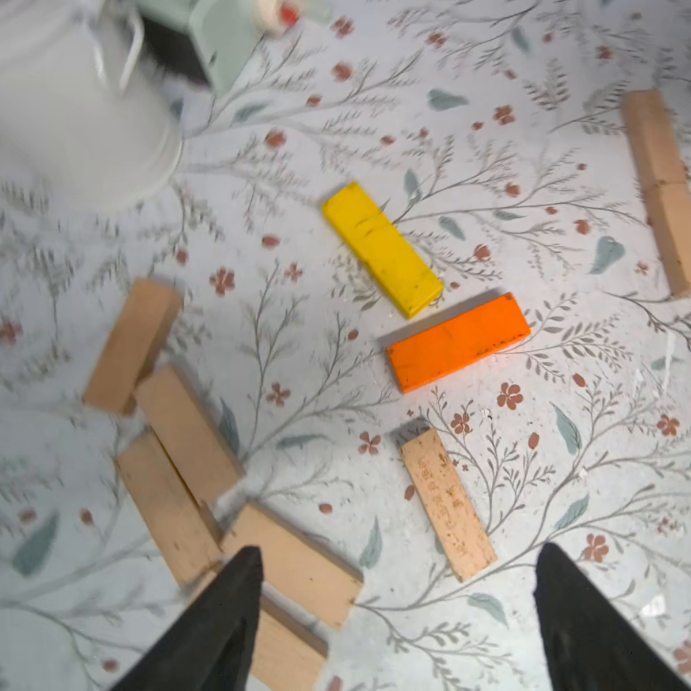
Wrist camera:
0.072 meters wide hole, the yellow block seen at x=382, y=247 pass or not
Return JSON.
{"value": true}
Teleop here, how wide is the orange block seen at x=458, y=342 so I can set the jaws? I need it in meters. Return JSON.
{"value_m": 0.028}
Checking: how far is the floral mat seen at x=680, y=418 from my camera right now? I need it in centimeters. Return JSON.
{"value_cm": 24.9}
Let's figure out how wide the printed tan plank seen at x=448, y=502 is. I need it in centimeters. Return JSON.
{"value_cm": 2.5}
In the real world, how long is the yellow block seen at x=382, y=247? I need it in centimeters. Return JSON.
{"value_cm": 9.2}
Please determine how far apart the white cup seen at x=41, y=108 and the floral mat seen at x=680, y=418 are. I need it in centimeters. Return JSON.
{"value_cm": 39.1}
